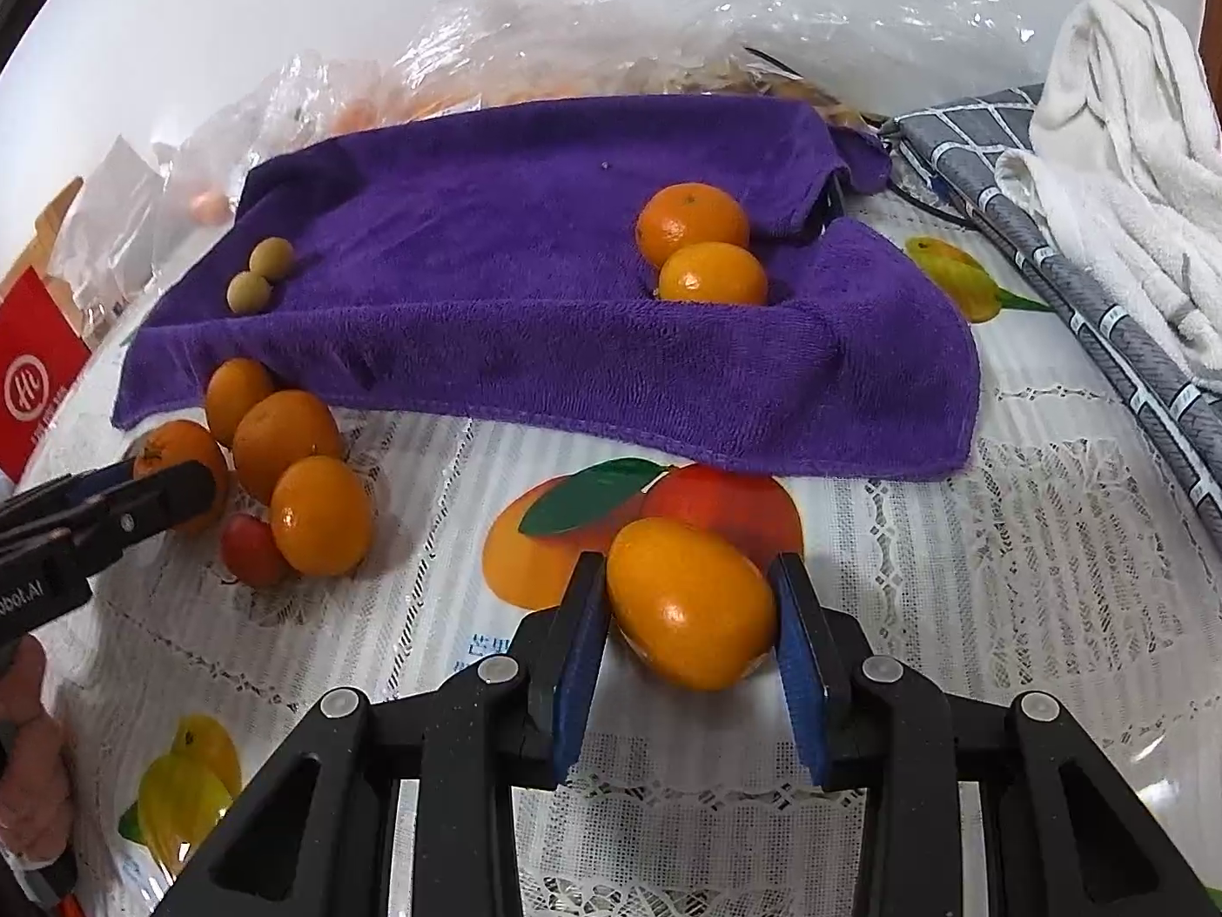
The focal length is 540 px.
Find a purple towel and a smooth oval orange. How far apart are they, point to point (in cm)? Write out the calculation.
Purple towel: pixel (468, 273), depth ≈ 20.8 cm
Smooth oval orange: pixel (690, 603), depth ≈ 9.6 cm
Offset across the image ≈ 13.7 cm
Depth offset = 20.8 − 9.6 = 11.2 cm
Distance = √(offset across the image² + depth offset²) = √(13.7² + 11.2²) = 17.7 cm
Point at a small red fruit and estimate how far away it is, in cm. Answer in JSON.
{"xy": [251, 552], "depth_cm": 11.2}
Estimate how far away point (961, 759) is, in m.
0.06
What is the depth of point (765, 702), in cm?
10.8
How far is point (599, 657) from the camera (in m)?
0.10
